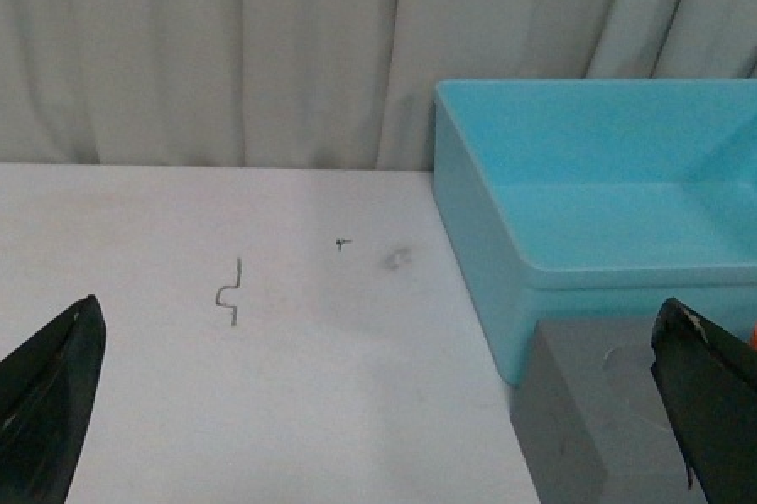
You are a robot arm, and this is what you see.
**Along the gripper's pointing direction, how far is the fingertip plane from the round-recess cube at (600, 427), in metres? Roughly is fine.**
Approx. 0.12 m.

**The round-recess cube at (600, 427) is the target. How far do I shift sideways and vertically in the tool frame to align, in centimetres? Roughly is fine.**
Go 12 cm to the right and 17 cm down.

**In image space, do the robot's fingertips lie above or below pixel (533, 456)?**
In the 2D image, the robot's fingertips are above pixel (533, 456).

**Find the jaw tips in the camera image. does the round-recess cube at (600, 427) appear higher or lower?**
The round-recess cube at (600, 427) is lower in the camera image.

